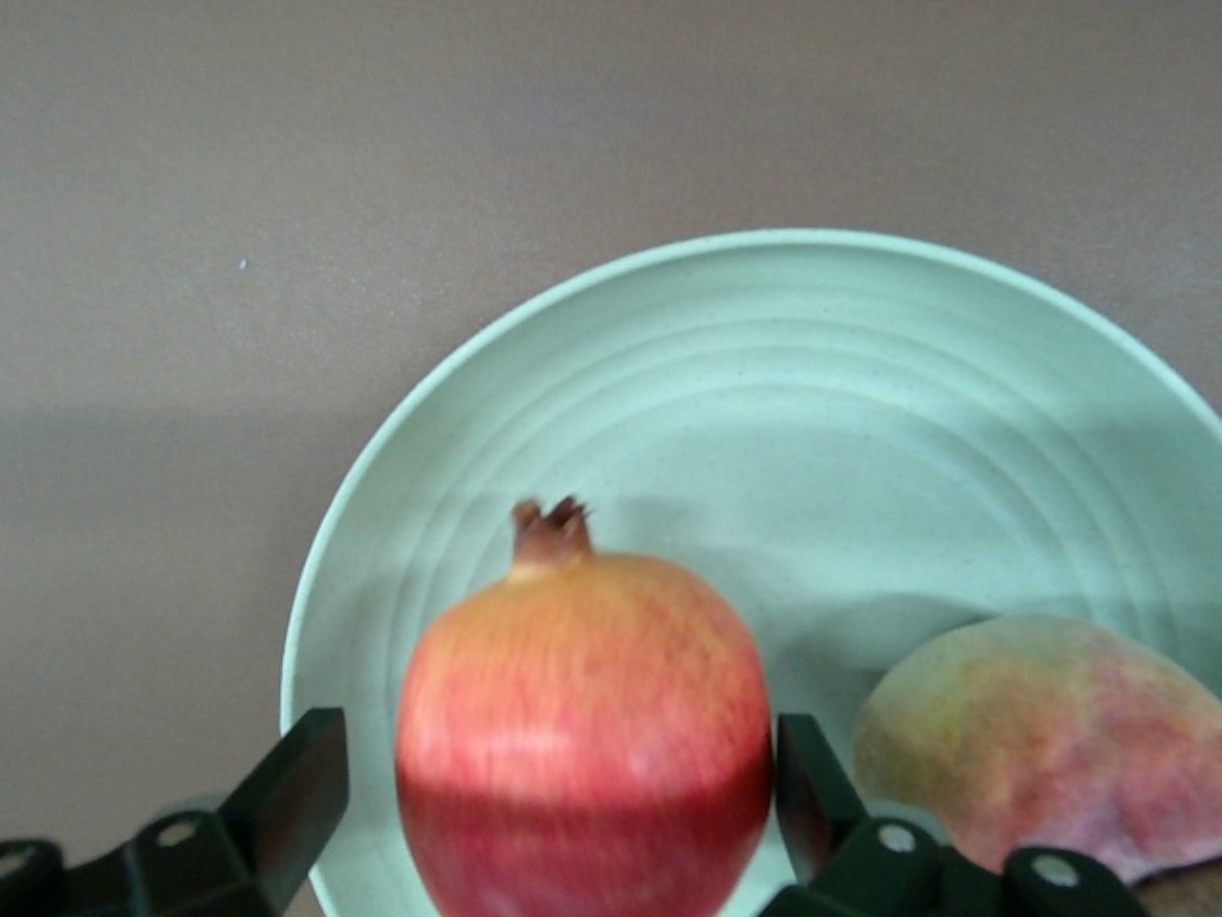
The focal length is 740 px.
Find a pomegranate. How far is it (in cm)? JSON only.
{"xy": [583, 736], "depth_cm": 11.6}
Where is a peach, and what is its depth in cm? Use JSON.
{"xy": [1041, 736], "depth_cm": 12.3}
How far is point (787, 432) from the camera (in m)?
0.176
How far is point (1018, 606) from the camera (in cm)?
17.6
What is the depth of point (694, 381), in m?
0.174
